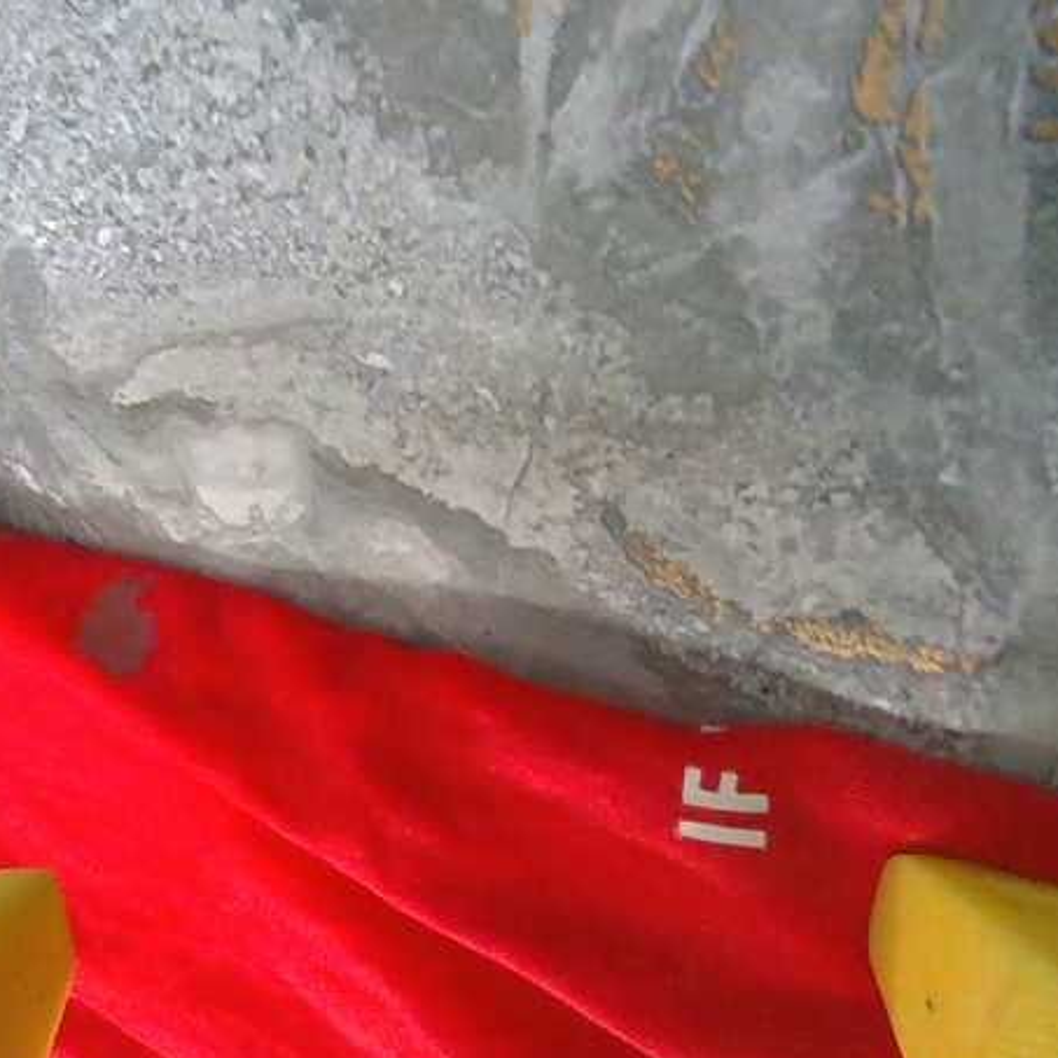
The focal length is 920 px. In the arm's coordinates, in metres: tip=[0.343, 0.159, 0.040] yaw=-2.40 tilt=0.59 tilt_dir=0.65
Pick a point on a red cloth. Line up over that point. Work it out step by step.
Red cloth: at (381, 876)
Where the gripper would land: (559, 808)
Error right in the image ≈ -0.022 m
Error up in the image ≈ -0.015 m
Image right, in the arm's axes = (cos(yaw), sin(yaw)) = (cos(-2.40), sin(-2.40)) = (-0.737, -0.675)
Image up, in the arm's axes = (-sin(yaw), cos(yaw)) = (0.675, -0.737)
Move = error right * image right + error up * image up = -0.022 * (-0.737, -0.675) + (-0.015) * (0.675, -0.737) = (0.006, 0.026) m
New position = tip + move = (0.343, 0.159) + (0.006, 0.026) = (0.349, 0.185) m
Distance to move = sqrt(0.006^2 + 0.026^2) = 0.027 m
Lined up to begin with (within 0.02 m)? 0.027 >= 0.02, so no
